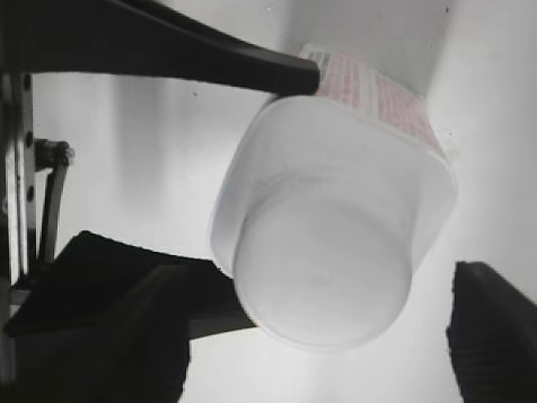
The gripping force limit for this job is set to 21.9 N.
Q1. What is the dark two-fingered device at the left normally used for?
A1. It is used for gripping and picking up objects.

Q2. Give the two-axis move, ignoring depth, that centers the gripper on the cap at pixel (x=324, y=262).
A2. Approximately 0.0 inches right and 0.5 inches up.

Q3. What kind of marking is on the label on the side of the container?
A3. Rows of reddish printed text

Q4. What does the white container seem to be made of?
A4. Plastic

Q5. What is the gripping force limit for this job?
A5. The gripping force limit is 21.9 N.

